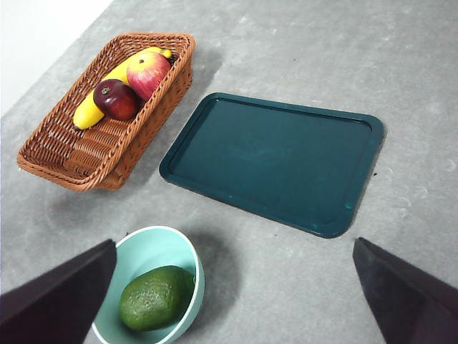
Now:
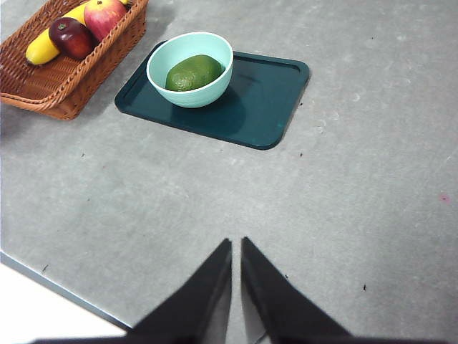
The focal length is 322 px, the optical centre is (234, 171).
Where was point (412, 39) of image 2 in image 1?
out of view
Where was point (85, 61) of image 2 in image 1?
[127, 131]
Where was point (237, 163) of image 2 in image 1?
[295, 255]
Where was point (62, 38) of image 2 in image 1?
[106, 102]
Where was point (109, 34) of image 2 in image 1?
[152, 97]
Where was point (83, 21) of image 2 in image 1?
[126, 82]
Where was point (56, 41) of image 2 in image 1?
[101, 105]
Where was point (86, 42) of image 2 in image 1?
[131, 104]
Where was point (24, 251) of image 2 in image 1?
out of view
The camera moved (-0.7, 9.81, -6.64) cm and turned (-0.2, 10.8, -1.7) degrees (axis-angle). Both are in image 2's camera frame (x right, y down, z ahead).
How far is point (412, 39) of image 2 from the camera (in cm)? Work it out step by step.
In image 1: out of view, so can't triangulate
Depth ~ 47.9 cm
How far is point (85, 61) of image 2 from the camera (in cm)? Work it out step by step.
In image 1: (127, 131)
Lens distortion: small
Corrected for the turn = (127, 131) rotated by (0.2, -10.8, 1.7) degrees = (56, 122)
Disparity in y = 122 - 61 = 61 px
Pixels from centre = 122 - 171 = -49 px
Depth = (focal length * move down - pixels from centre * move ahead) / disparity = (322 * 9.81 - (-49) * (-6.64)) / 61 = (3158.82 - 325.36) / 61 = 2833.46 / 61 = 46.5 cm
